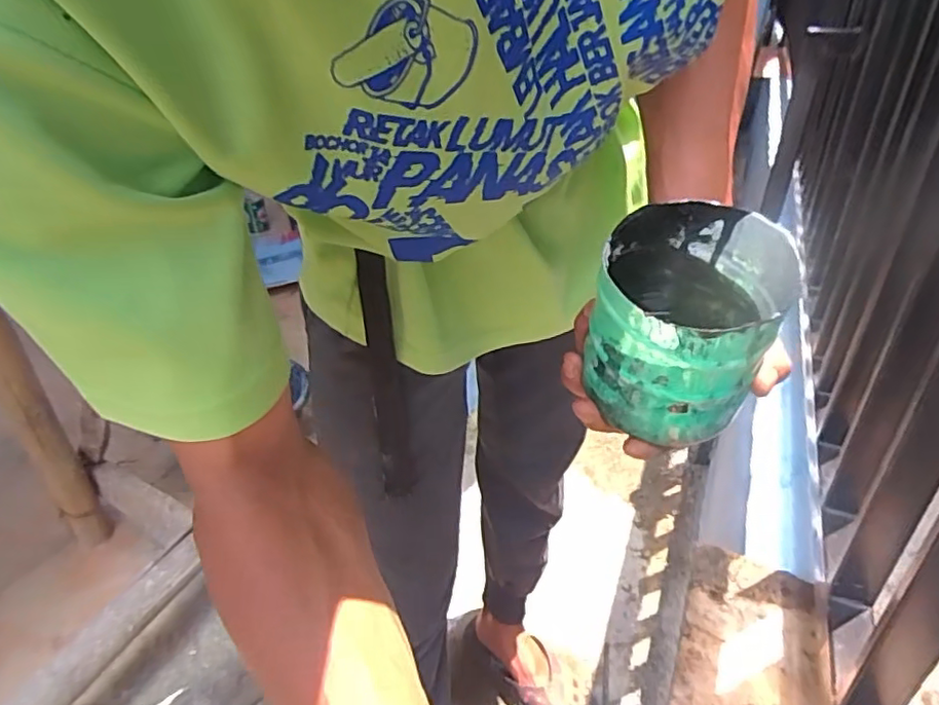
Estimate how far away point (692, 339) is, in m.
0.308
